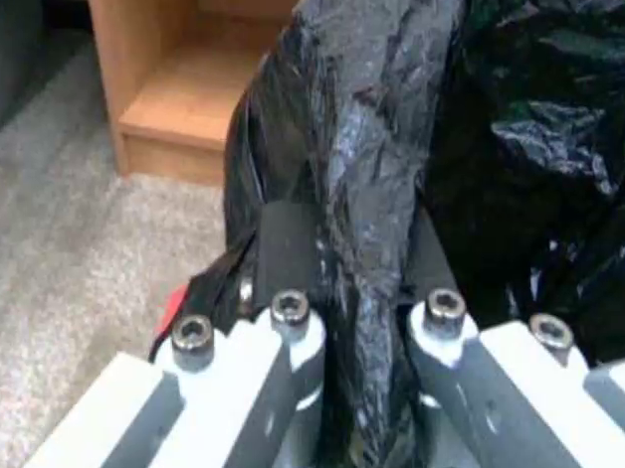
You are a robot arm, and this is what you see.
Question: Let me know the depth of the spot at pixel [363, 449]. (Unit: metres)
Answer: Estimated at 0.090 metres.

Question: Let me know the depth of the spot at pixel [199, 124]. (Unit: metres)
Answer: Estimated at 0.632 metres.

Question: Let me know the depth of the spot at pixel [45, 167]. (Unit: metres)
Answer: Estimated at 0.666 metres.

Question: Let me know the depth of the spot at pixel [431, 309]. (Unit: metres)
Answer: Estimated at 0.090 metres.

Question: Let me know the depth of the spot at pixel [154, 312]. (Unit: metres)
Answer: Estimated at 0.528 metres.

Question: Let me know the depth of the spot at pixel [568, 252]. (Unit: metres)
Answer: Estimated at 0.224 metres.

